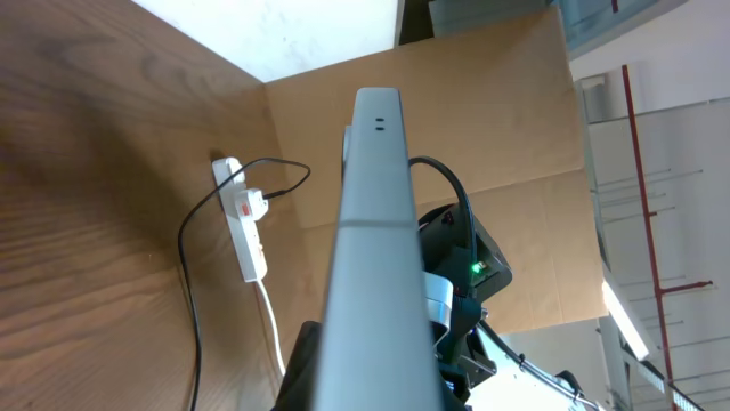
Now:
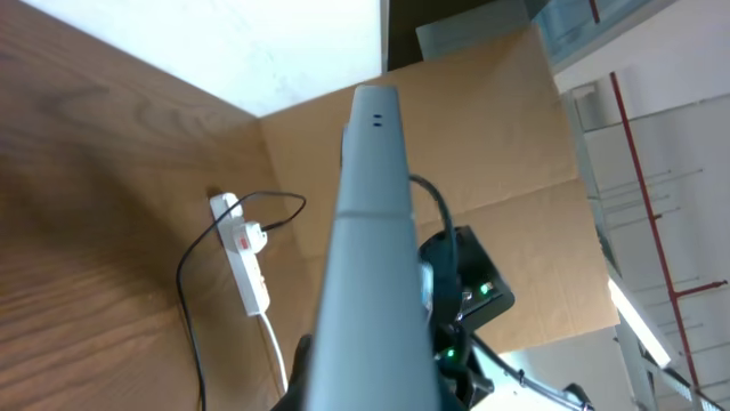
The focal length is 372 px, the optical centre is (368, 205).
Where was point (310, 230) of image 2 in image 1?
[310, 201]
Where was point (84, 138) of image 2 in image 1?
[88, 88]
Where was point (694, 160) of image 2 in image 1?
[695, 160]
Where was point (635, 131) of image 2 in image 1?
[640, 127]
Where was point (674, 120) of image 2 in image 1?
[681, 118]
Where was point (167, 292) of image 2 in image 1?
[167, 253]
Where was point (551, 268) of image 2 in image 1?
[547, 257]
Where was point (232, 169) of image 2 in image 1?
[235, 133]
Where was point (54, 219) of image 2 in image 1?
[55, 170]
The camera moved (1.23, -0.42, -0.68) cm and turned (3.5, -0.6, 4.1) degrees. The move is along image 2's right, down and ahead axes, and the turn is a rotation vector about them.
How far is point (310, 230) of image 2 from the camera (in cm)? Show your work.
Same point in image 1: (310, 201)
Lens distortion: small
Corrected for the turn = (310, 201) rotated by (-3.5, 0.6, -4.1) degrees = (315, 228)
Parallax in x = 315 - 310 = 5 px, too small to triangulate
Estimated depth ≈ 104.6 cm
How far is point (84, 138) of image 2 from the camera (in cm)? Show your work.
Same point in image 1: (88, 88)
Lens distortion: small
Corrected for the turn = (88, 88) rotated by (-3.5, 0.6, -4.1) degrees = (92, 133)
Parallax in x = 92 - 84 = 8 px, too small to triangulate
Estimated depth ≈ 37.5 cm
